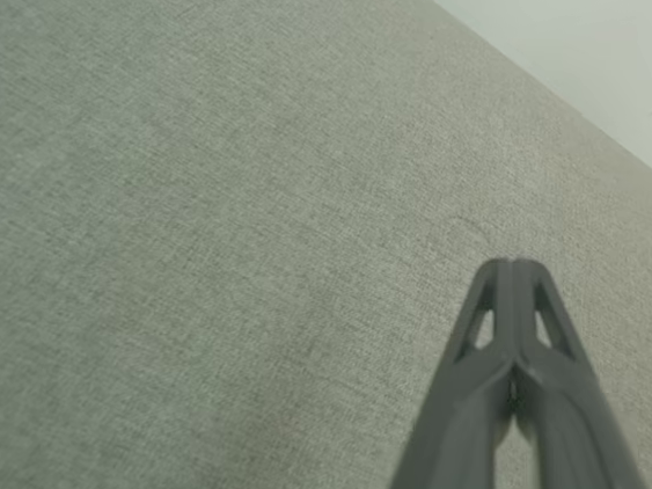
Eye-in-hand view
Prompt: in the picture how much farther away point <601, 306> is than point <145, 345>
(Unit: millimeters)
Response: Estimated 79 mm.

Prompt: What is the depth value of point <23, 250>? (Unit: millimeters)
Response: It's 176 mm away.

Prompt: What's the length of the vector from point <148, 255> to point <605, 309>? (Unit: millimeters)
Response: That's roughly 197 mm.

Prompt: distance camera point <605, 309>
(Unit: millimeters)
Response: Somewhere near 250 mm.

Prompt: What's the range from the camera to point <148, 255>? (Unit: millimeters)
Response: Around 187 mm.

Prompt: Checking: how far is point <268, 424> from my camera right now? (Unit: millimeters)
Response: Close to 170 mm.

